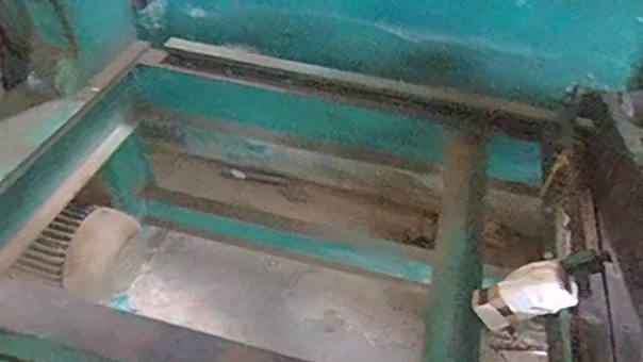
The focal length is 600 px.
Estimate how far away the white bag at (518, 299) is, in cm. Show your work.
Edge pixels: (473, 311), (573, 279)
Real size ≈ 15.0 cm
Apparent size = √((573 - 473)² + (311 - 279)²) = 105 px
Distance from the camera = focal length · real size / apparent size = 600 · 15.0 / 105 = 85.7 cm
